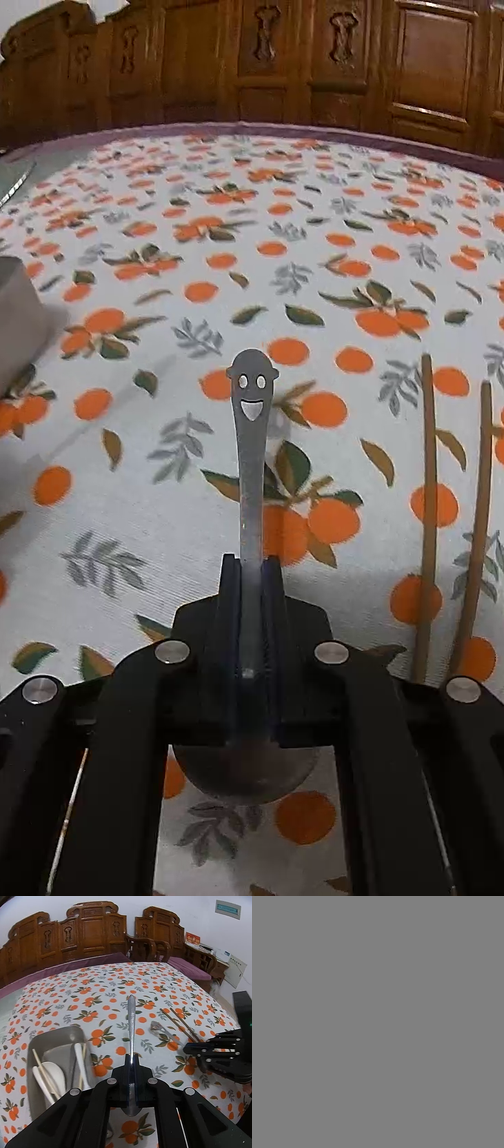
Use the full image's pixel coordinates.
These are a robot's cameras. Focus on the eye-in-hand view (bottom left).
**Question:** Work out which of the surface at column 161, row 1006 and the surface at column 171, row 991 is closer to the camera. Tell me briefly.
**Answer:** The closer one is the surface at column 161, row 1006.

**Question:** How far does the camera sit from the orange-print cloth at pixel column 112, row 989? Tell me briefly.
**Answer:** 400mm, roughly.

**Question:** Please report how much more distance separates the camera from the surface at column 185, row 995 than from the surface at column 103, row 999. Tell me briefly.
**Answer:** Estimated 59mm.

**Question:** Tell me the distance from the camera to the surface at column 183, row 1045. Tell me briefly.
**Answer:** Maybe 257mm.

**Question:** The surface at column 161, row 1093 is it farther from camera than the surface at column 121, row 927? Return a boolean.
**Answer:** False

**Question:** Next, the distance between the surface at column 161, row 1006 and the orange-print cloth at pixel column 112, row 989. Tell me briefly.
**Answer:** Roughly 174mm.

